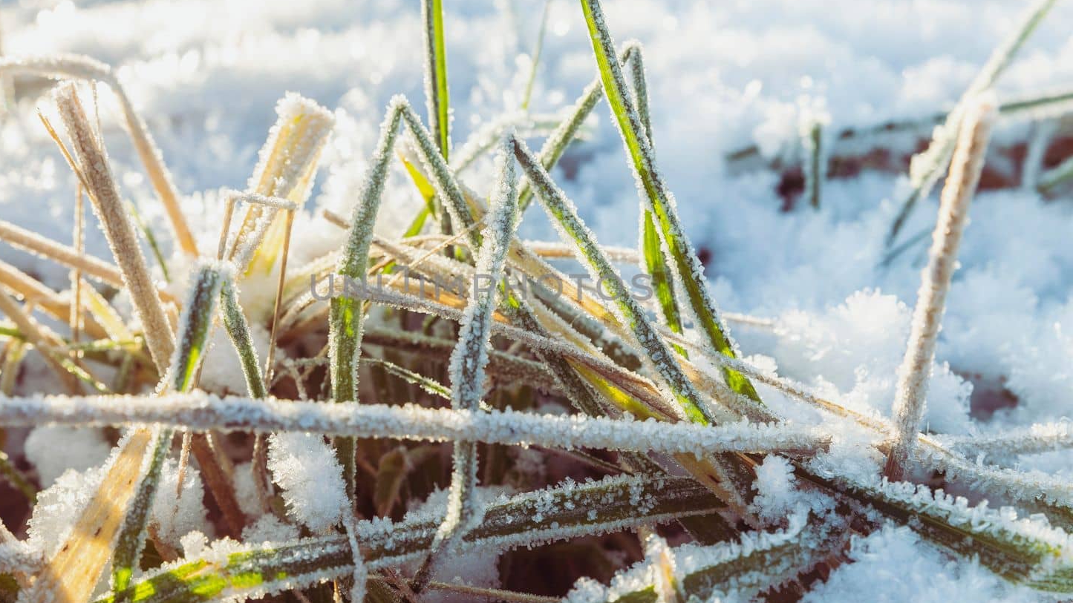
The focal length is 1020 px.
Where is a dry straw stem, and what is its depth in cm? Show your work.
Position in the image: (938, 279)
Edges: (892, 479), (984, 95)
Apparent span = sqrt((984 - 892)**2 + (479 - 95)**2) = 395 px
Physical span ~ 5.5 cm
Depth = focal length * physical span / apparent span = 1020 * 5.5 / 395 = 14.2 cm
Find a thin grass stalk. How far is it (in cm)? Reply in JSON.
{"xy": [378, 418], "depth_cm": 14.4}
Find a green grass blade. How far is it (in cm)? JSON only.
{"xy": [403, 547], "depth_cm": 16.8}
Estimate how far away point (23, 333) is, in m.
0.224
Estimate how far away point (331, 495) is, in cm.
17.4
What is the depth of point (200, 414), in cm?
14.1
